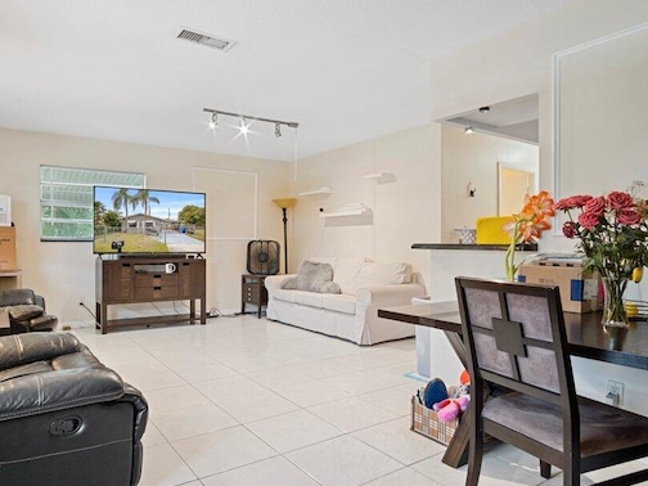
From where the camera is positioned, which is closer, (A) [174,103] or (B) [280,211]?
(A) [174,103]

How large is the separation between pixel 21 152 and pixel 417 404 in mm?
5277

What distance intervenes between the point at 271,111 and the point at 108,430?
3.55 m

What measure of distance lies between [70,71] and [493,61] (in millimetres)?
3123

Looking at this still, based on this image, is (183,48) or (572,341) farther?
(183,48)

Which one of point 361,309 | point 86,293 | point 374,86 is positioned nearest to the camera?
point 374,86

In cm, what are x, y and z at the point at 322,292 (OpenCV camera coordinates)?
(-3, 63, 577)

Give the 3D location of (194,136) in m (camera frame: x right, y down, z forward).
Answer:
(-1.64, -1.34, 5.66)

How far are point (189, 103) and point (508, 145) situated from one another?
3686mm

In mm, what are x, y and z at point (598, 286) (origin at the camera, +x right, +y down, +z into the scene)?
(1310, 206, 2273)

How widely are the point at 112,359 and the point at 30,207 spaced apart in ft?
8.15

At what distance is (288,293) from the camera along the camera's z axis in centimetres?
592

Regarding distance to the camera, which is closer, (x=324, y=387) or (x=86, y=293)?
(x=324, y=387)

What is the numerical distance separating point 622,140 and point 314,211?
4763 mm

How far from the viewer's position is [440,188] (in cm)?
504

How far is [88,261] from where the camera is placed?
18.5 ft

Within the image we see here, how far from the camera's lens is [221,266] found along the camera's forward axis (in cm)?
671

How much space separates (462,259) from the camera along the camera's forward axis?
3.21 metres

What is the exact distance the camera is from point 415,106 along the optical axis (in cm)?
452

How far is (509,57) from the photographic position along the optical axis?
3005 mm

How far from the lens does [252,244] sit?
693 cm

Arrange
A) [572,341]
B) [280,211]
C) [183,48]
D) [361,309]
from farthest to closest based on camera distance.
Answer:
1. [280,211]
2. [361,309]
3. [183,48]
4. [572,341]

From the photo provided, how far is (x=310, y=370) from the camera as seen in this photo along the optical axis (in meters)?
3.80
